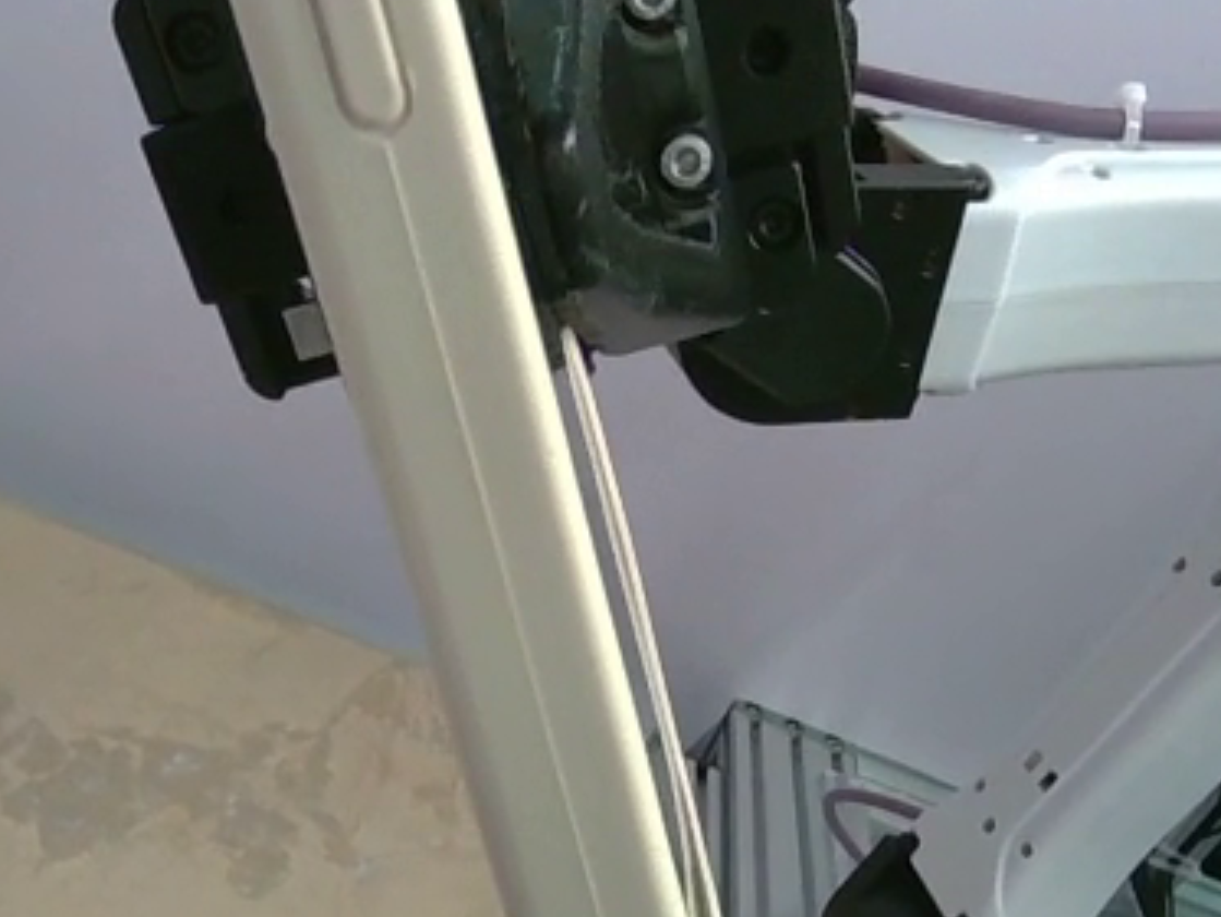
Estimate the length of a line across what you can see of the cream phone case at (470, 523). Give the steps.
True size ≈ 1.1 cm
Endpoints: (403, 542), (580, 493)
Apparent size = √((580 − 403)² + (542 − 493)²) = 184 px
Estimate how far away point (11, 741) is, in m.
0.59
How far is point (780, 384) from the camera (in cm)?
28.2
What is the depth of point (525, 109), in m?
0.12
